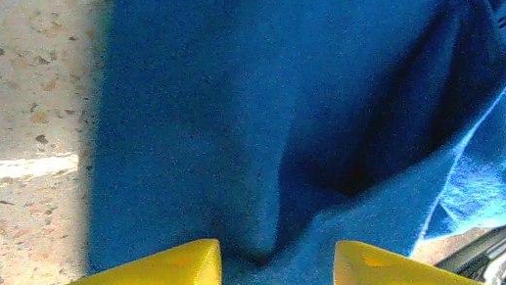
Compute the distance from the fingertips to the cloth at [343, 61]. [millimetres] Answer: Approximately 91 mm.
